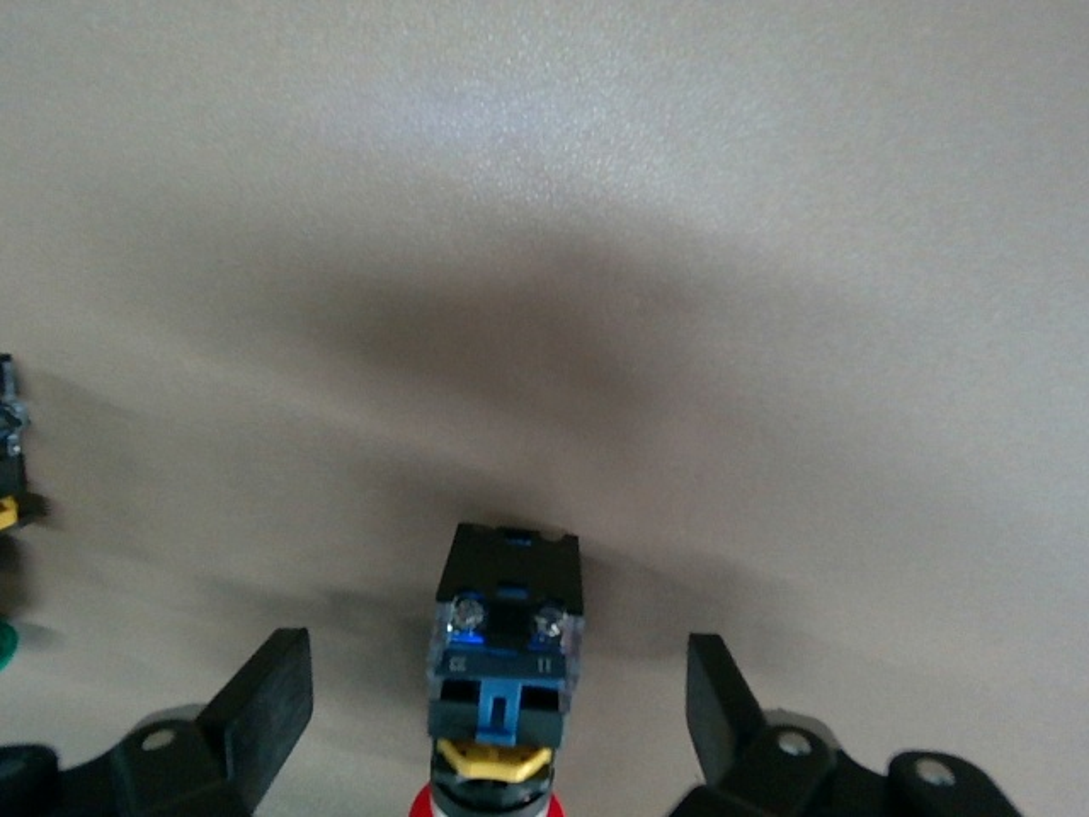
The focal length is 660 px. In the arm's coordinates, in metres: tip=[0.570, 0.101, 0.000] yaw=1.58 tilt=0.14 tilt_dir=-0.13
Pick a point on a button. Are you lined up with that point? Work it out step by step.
Button: at (501, 683)
Spot straight below the gripper: (505, 650)
Offset right in the picture: about 0.001 m
Offset up in the picture: about 0.014 m (measured in the arm's xy plane; from this camera angle, the point appears below the landing spot)
Picture right, in the arm's axes = (cos(yaw), sin(yaw)) = (cos(1.58), sin(1.58)) = (-0.009, 1.000)
Picture up, in the arm's axes = (-sin(yaw), cos(yaw)) = (-1.000, -0.009)
Move = offset right * picture right + offset up * picture up = 0.001 * (-0.009, 1.000) + 0.014 * (-1.000, -0.009) = (-0.014, 0.001) m
New position = tip + move = (0.570, 0.101) + (-0.014, 0.001) = (0.556, 0.102) m
Length of the move = sqrt((-0.014)^2 + 0.001^2) = 0.014 m
Lined up (within 0.02 m)? 0.014 < 0.02, so yes
